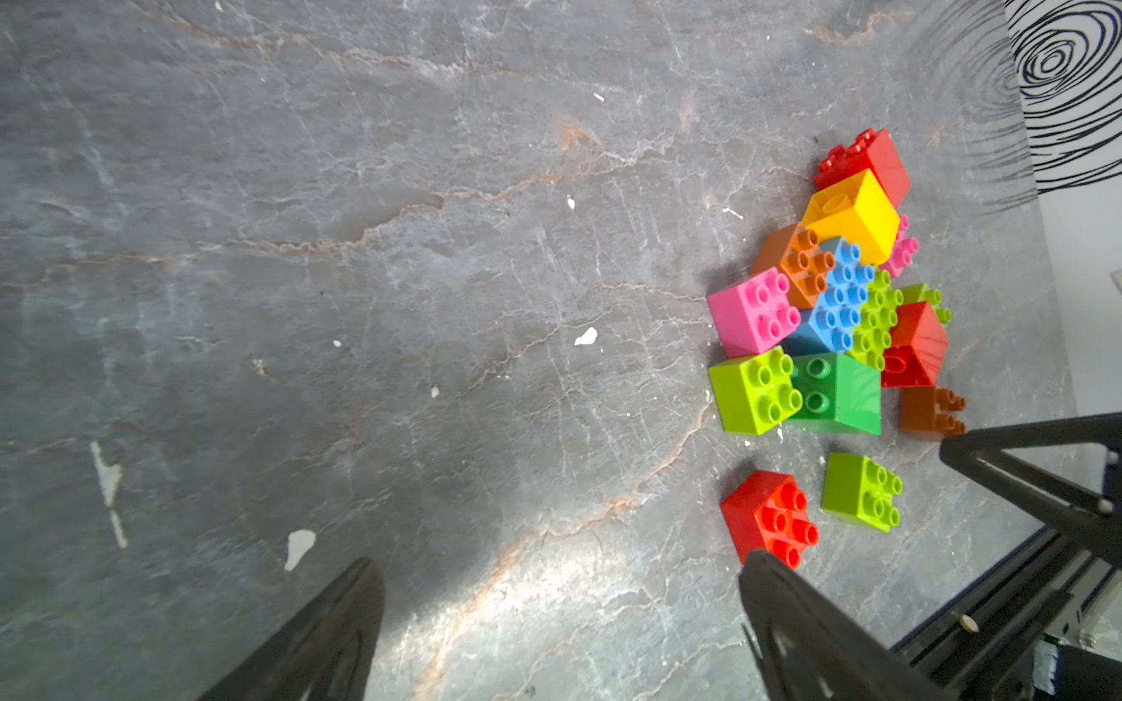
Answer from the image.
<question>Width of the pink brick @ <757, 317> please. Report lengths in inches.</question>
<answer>1.5 in.</answer>
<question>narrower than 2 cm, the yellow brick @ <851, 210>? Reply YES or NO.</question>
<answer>NO.</answer>
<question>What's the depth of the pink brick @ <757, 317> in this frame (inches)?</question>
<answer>7.3 in.</answer>
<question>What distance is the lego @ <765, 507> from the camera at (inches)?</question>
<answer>6.9 in.</answer>
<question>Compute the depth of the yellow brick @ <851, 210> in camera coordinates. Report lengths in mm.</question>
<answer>215 mm.</answer>
